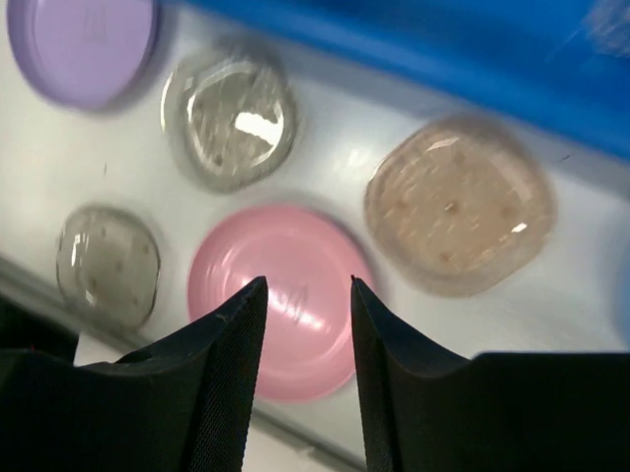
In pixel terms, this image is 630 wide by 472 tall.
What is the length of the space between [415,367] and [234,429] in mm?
54

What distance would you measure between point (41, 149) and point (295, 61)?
0.34 meters

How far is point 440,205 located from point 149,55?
33.6cm

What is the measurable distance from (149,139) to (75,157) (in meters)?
0.11

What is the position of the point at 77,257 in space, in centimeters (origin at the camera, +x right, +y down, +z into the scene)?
(-28.4, 2.6, 47.1)

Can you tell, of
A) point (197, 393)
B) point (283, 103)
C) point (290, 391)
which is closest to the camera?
point (197, 393)

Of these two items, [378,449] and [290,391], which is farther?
[290,391]

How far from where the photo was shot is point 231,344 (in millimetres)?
92

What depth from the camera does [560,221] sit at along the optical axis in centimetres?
31.7

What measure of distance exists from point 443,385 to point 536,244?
330 mm

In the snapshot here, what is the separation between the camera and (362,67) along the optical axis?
34.8 cm

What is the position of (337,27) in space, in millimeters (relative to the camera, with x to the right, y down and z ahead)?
(13, -116, 216)

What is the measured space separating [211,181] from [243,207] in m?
0.04

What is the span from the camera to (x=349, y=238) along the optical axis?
0.37 metres

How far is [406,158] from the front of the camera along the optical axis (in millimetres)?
348

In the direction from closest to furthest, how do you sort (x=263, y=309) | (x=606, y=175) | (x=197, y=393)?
(x=197, y=393)
(x=263, y=309)
(x=606, y=175)

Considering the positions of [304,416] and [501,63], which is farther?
[304,416]

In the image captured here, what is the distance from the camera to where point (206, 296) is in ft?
1.37

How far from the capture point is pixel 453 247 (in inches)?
13.54

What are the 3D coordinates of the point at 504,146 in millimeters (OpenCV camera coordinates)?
(155, -73, 314)

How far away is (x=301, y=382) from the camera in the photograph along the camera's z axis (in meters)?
0.41

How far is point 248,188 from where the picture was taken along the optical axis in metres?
0.40

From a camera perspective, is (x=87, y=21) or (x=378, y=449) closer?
(x=378, y=449)
